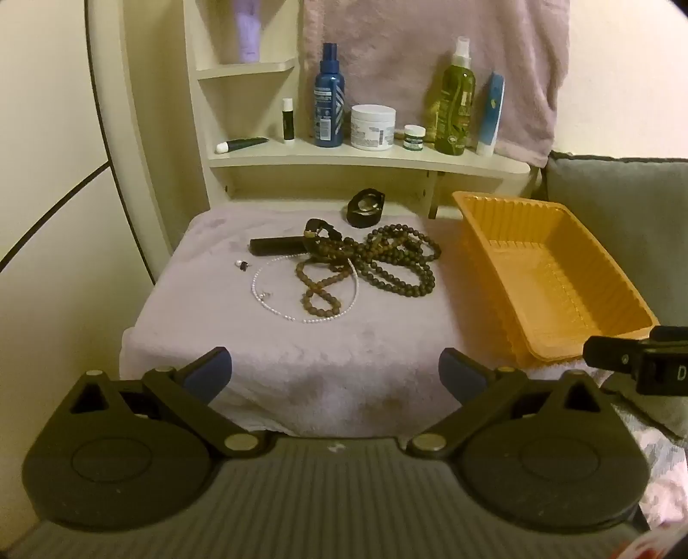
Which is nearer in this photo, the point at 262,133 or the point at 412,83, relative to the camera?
the point at 412,83

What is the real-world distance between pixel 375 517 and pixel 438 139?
1.542 feet

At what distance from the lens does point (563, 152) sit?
42.7 cm

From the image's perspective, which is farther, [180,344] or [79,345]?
[79,345]

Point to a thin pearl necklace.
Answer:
(275, 301)

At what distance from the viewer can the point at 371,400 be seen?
0.28 m

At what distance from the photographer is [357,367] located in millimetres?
276

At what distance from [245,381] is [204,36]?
0.42 metres

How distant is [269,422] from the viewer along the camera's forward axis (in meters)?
0.30

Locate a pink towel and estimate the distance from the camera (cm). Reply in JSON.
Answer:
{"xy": [430, 64], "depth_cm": 37.2}

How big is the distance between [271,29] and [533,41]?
393 mm

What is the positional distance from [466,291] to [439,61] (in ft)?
1.06

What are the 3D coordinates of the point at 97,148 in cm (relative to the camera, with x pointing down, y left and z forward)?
(-20.7, 39.3, 39.0)

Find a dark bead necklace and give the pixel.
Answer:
(399, 267)

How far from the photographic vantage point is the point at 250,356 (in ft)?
0.92

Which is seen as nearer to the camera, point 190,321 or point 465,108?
point 190,321

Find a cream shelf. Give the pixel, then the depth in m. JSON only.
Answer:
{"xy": [369, 161], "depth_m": 0.404}

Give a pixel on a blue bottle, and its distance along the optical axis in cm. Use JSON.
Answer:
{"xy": [328, 99], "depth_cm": 37.6}

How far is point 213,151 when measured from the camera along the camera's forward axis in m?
0.41

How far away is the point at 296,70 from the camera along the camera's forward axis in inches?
15.67

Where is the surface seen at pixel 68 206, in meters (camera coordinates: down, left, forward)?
(-0.101, 0.402, 0.350)

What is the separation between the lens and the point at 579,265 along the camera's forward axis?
346 mm

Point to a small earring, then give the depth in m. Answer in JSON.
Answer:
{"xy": [241, 265], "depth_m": 0.368}
